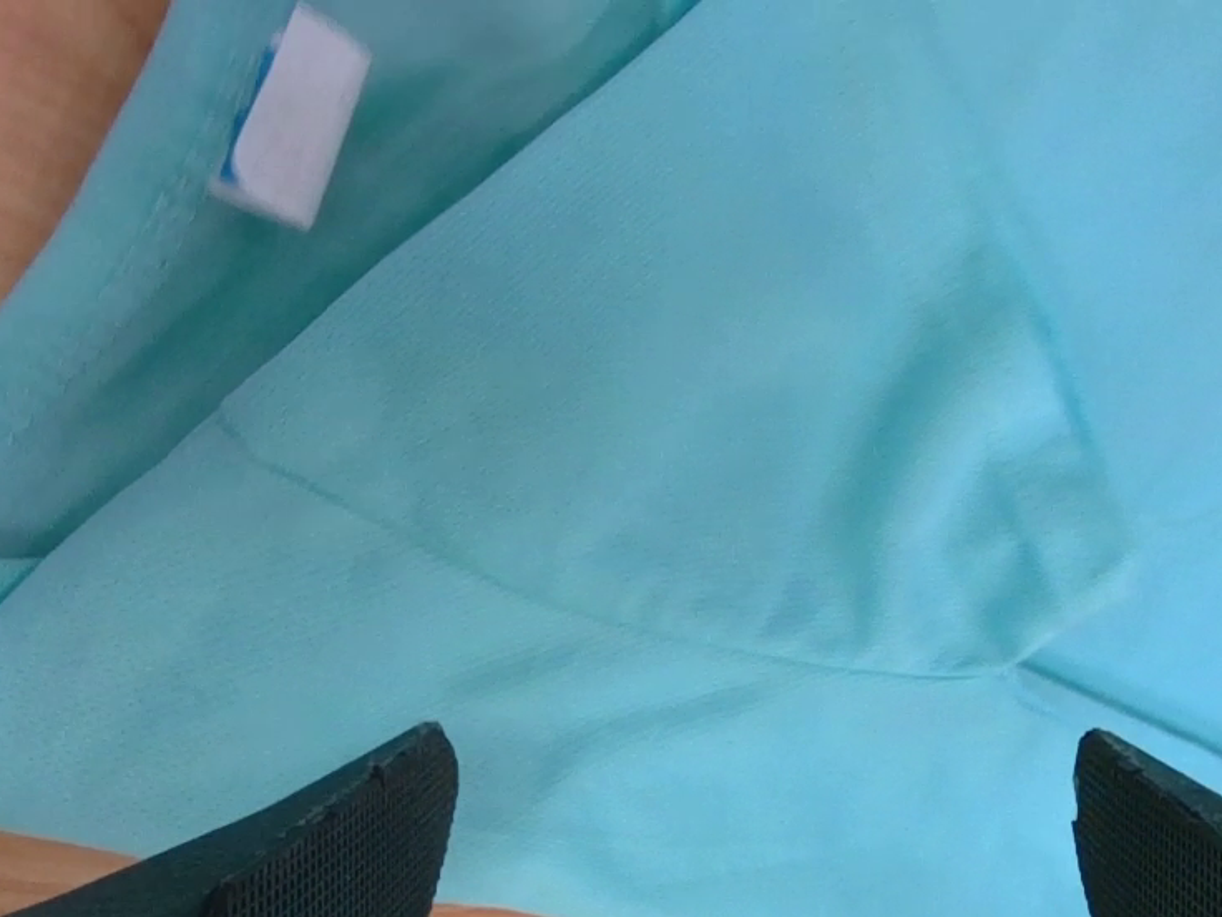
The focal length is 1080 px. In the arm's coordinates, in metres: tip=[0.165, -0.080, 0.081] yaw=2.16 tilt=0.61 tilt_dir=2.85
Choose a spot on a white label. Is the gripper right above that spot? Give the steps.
White label: pixel (291, 127)
Where the gripper would land: (570, 530)
Offset right in the picture ≈ -0.038 m
Offset up in the picture ≈ 0.074 m
Picture right, in the arm's axes = (cos(yaw), sin(yaw)) = (cos(2.16), sin(2.16)) = (-0.556, 0.831)
Picture up, in the arm's axes = (-sin(yaw), cos(yaw)) = (-0.831, -0.556)
Move = offset right · picture right + offset up · picture up = -0.038 · (-0.556, 0.831) + 0.074 · (-0.831, -0.556) = (-0.040, -0.073) m
New position = tip + move = (0.165, -0.080) + (-0.040, -0.073) = (0.125, -0.153) m
Length of the move = √((-0.040)² + (-0.073)²) = 0.083 m
Lined up (within 0.02 m)? 0.083 ≥ 0.02, so no
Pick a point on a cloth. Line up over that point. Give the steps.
Cloth: pixel (880, 392)
Where the gripper would land: (570, 530)
Offset right in the picture ≈ 0.071 m
Offset up in the picture ≈ 0.018 m
Picture right, in the arm's axes = (cos(yaw), sin(yaw)) = (cos(2.16), sin(2.16)) = (-0.556, 0.831)
Picture up, in the arm's axes = (-sin(yaw), cos(yaw)) = (-0.831, -0.556)
Move = offset right · picture right + offset up · picture up = 0.071 · (-0.556, 0.831) + 0.018 · (-0.831, -0.556) = (-0.054, 0.049) m
New position = tip + move = (0.165, -0.080) + (-0.054, 0.049) = (0.111, -0.031) m
Length of the move = √((-0.054)² + 0.049²) = 0.073 m
Lined up to begin with (within 0.02 m)? 0.073 ≥ 0.02, so no
